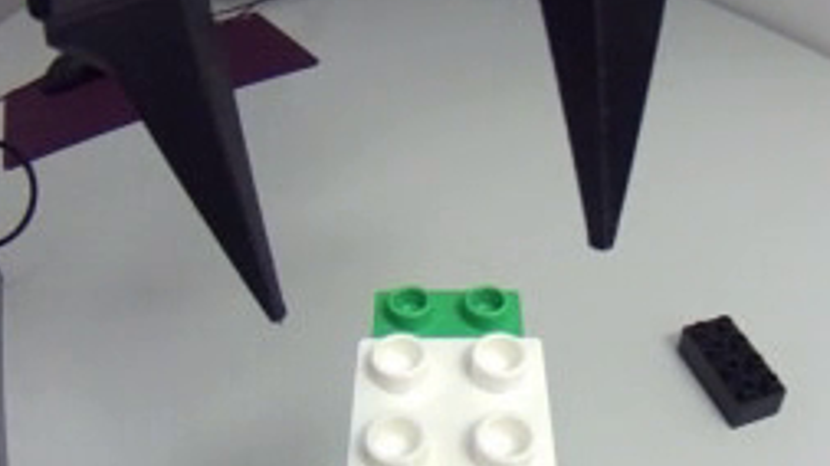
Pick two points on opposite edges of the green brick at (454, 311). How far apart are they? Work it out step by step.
Actual span ≈ 2.9 cm
Opposite edges: (375, 311), (519, 311)
Span in pixels = 519 - 375 = 144 px
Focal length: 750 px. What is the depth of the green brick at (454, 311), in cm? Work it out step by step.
Depth = focal length × actual span / span in pixels = 750 × 2.9 / 144 = 15.1 cm
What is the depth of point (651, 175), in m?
0.559
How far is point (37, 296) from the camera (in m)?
0.473
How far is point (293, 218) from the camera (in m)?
0.531
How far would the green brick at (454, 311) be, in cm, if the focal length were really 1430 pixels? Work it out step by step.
Depth = focal length × actual span / span in pixels = 1430 × 2.9 / 144 = 28.8 cm
